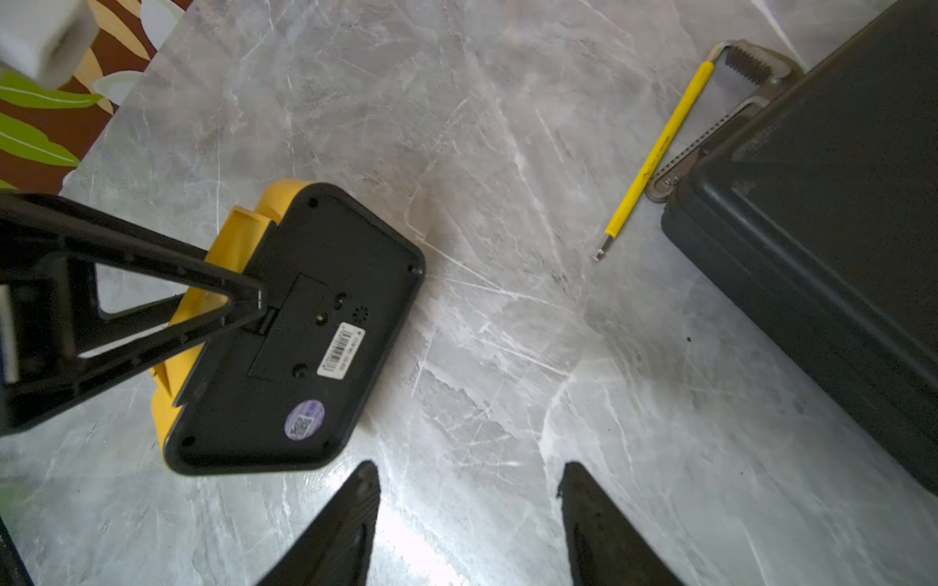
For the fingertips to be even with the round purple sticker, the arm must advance 89 mm.
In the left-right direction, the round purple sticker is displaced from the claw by 104 mm to the left.
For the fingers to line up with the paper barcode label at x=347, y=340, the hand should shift 80 mm to the left.
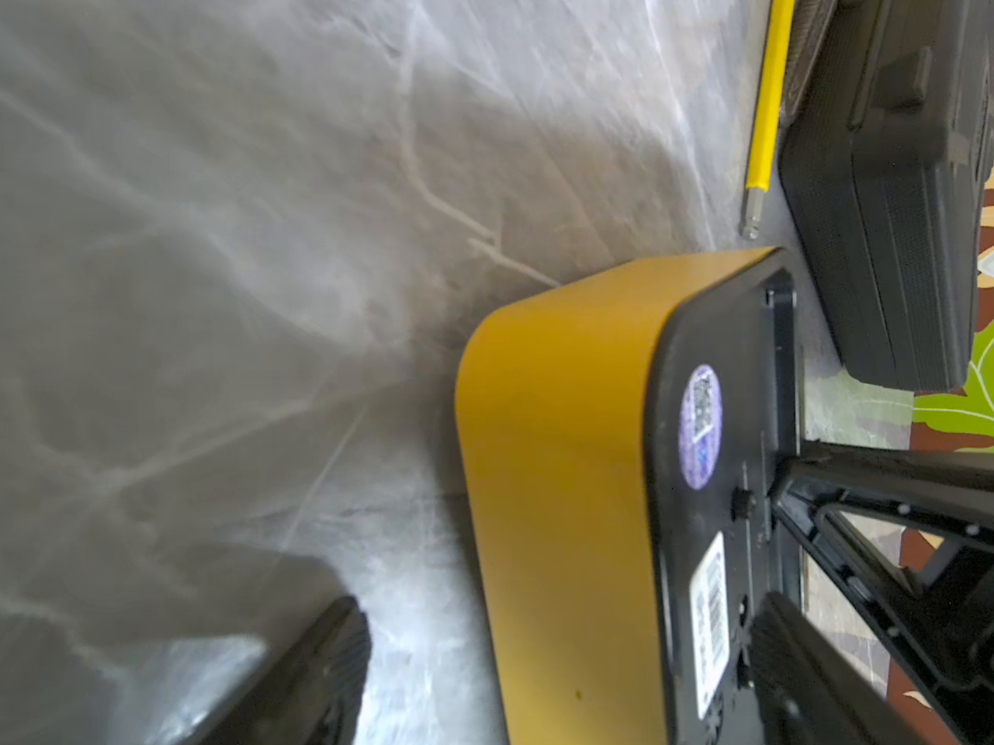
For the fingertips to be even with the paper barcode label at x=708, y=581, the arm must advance 10 mm.
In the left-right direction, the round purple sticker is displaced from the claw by 28 mm to the right.
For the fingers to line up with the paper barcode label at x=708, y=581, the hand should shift 30 mm to the right.
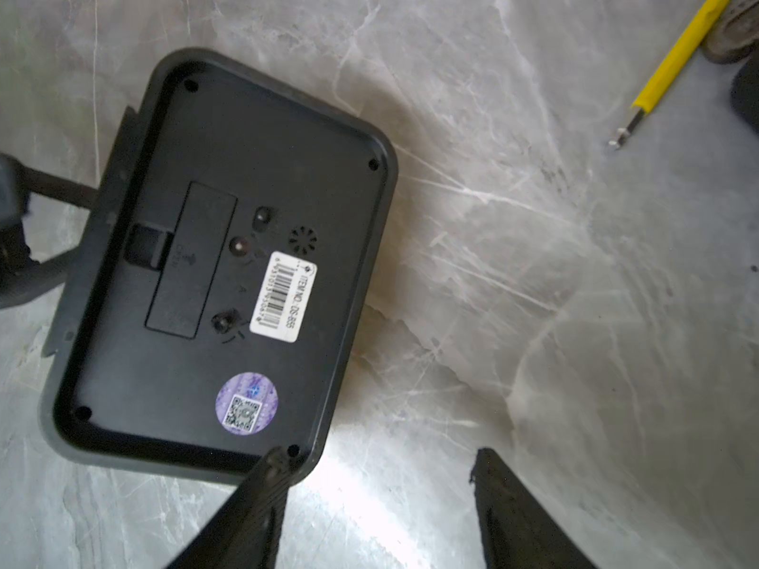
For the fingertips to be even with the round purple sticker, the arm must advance 33 mm.
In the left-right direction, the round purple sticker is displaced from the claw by 55 mm to the left.
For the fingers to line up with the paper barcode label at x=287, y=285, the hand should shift 40 mm to the left.
